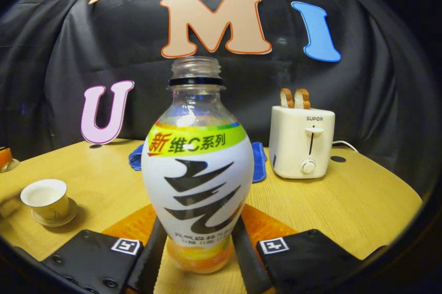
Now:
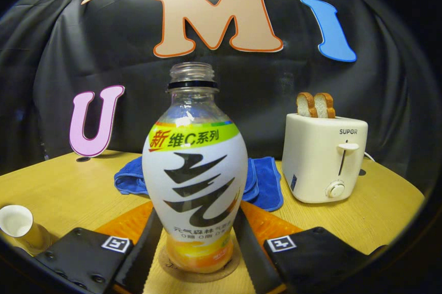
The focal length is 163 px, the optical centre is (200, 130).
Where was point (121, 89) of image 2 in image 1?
[131, 83]
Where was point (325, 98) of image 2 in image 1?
[302, 93]
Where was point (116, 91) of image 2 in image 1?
[126, 86]
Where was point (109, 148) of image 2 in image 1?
[119, 136]
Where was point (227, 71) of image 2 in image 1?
[223, 70]
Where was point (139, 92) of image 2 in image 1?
[148, 87]
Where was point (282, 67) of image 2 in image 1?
[270, 67]
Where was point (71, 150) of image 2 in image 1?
[83, 138]
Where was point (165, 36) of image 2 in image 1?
[171, 40]
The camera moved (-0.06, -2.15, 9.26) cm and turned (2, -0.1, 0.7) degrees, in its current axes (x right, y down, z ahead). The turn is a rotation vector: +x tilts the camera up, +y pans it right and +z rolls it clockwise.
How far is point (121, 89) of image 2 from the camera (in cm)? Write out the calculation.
Same point in image 1: (131, 83)
Lens distortion: too large to triangulate
Estimated depth ~ 57.3 cm
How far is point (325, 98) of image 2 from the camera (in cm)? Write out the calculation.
Same point in image 1: (302, 93)
Lens distortion: too large to triangulate
Estimated depth ~ 26.8 cm
